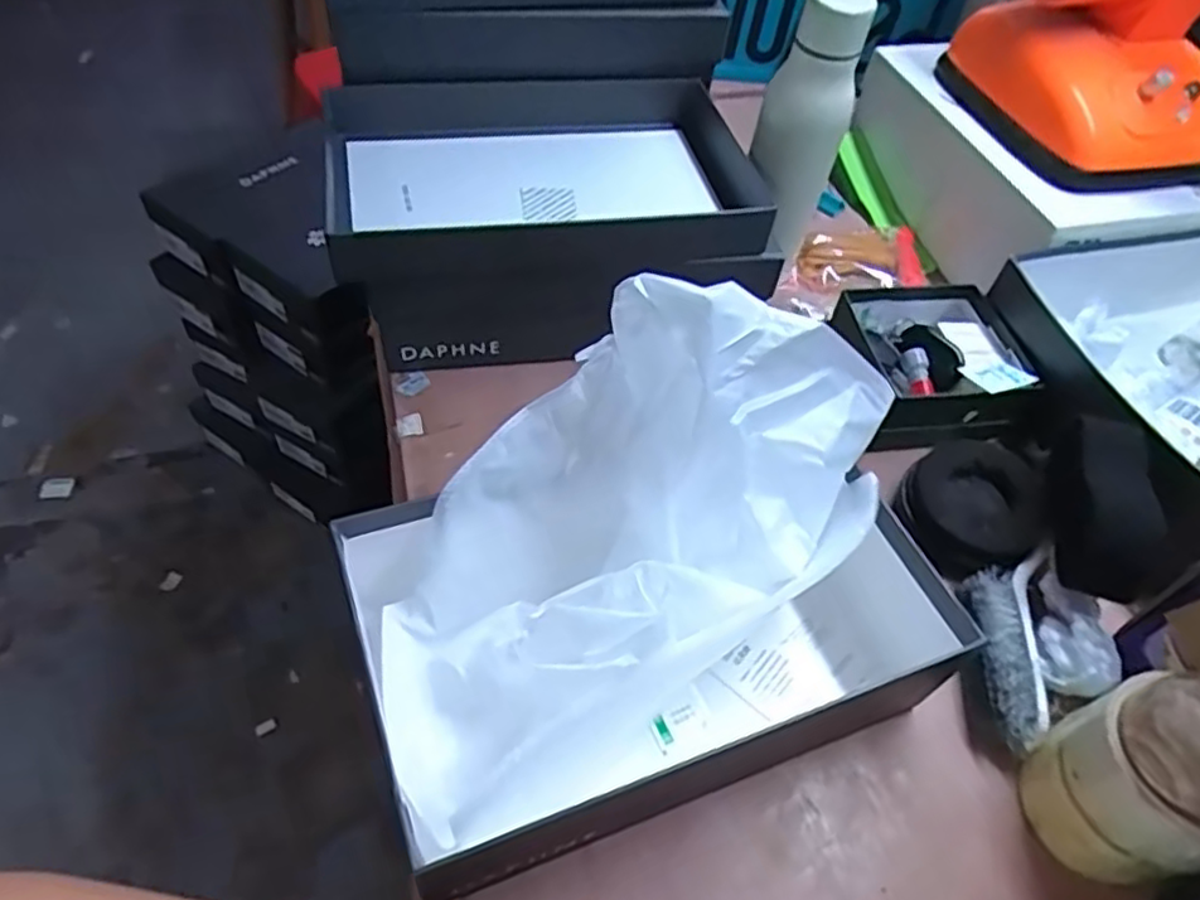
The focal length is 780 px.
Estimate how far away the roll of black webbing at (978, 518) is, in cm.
54.0
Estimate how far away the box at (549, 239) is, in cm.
62.5
